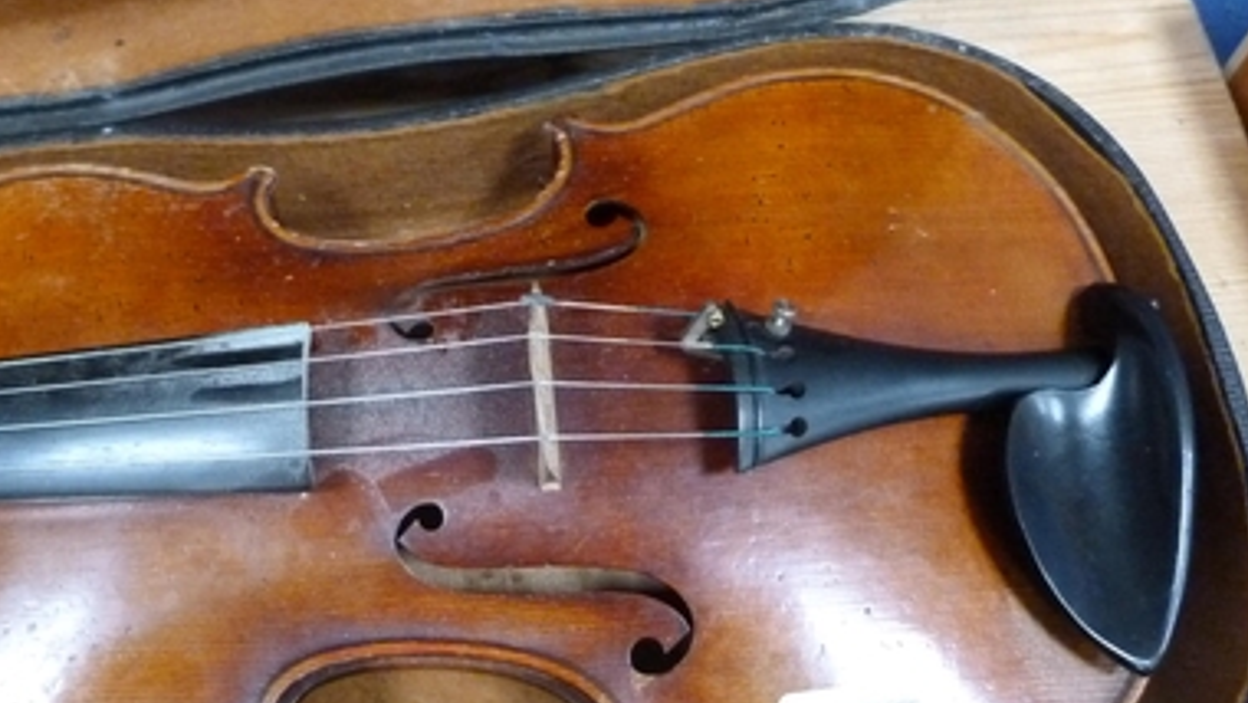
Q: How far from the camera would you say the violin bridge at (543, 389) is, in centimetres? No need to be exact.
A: About 47 centimetres.
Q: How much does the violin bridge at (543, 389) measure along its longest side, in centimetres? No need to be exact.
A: About 5 centimetres.
